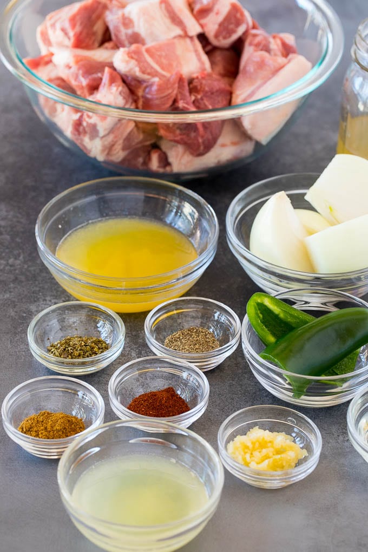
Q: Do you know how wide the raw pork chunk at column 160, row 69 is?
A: 2.4 inches
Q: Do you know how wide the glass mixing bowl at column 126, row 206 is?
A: 5.3 inches
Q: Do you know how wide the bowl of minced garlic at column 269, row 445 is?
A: 2.3 inches
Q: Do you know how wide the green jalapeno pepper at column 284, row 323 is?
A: 1.2 inches
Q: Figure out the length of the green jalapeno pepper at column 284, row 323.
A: 3.1 inches
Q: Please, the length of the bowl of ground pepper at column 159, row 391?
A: 2.5 inches
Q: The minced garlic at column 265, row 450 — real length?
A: 1.8 inches
